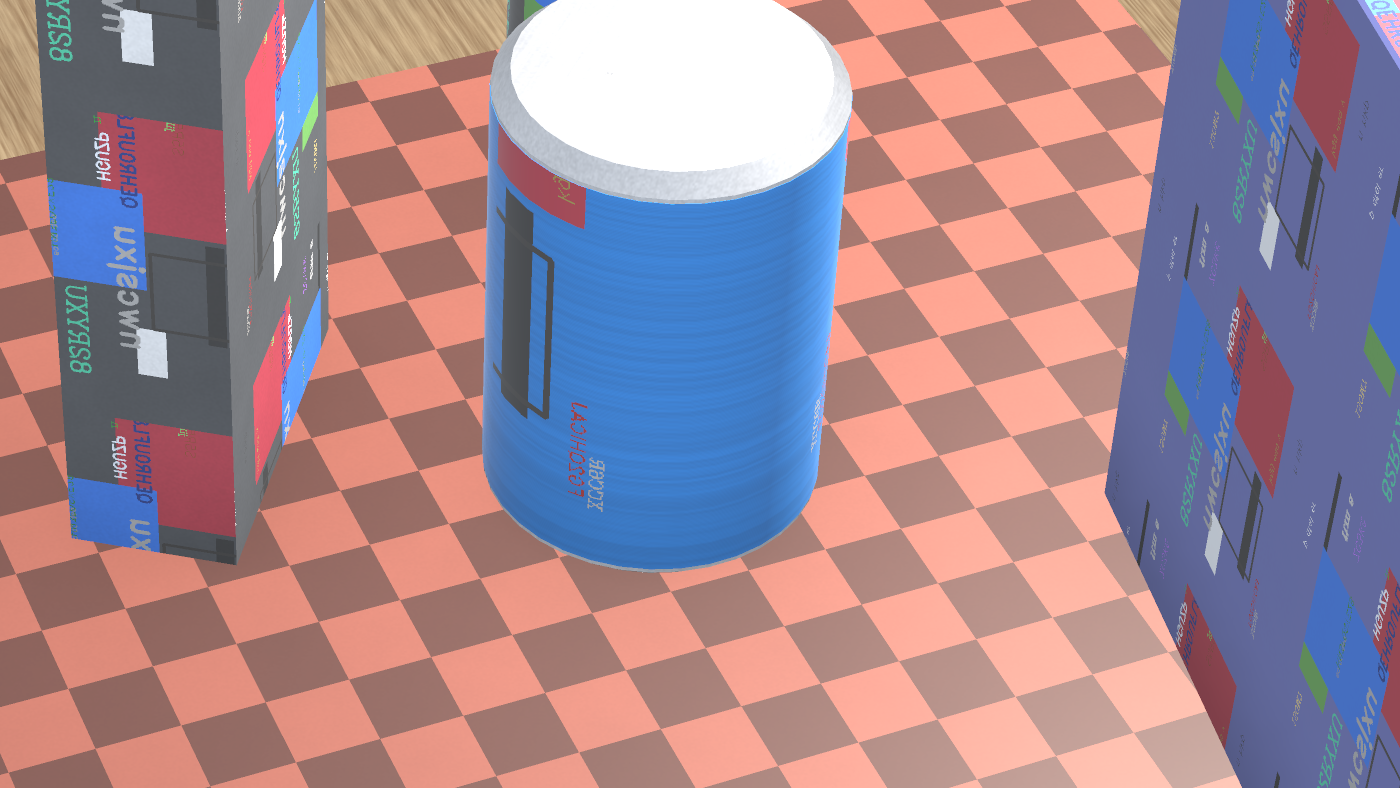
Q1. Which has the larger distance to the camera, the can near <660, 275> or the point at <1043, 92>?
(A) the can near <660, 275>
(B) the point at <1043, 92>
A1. B

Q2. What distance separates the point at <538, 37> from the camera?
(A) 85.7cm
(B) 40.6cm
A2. A

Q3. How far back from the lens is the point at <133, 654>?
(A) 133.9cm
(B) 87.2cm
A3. B

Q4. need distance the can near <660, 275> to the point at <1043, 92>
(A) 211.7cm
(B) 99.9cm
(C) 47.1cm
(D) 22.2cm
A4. D

